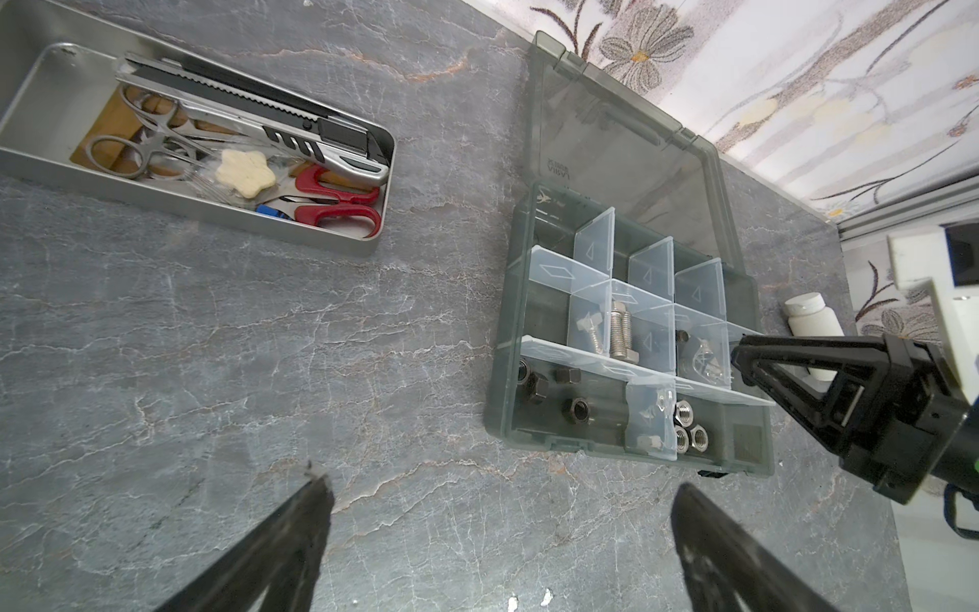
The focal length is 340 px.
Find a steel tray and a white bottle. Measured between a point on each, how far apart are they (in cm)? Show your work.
Steel tray: pixel (365, 246), depth ≈ 23.1 cm
White bottle: pixel (814, 318), depth ≈ 45.0 cm
Difference in the image plane ≈ 50.9 cm
Depth difference = 45.0 - 23.1 = 21.9 cm
Total distance = √(difference in the image plane² + depth difference²) = √(50.9² + 21.9²) = 55.4 cm
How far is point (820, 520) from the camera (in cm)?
42.1
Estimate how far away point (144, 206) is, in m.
0.197
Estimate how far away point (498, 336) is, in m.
0.274
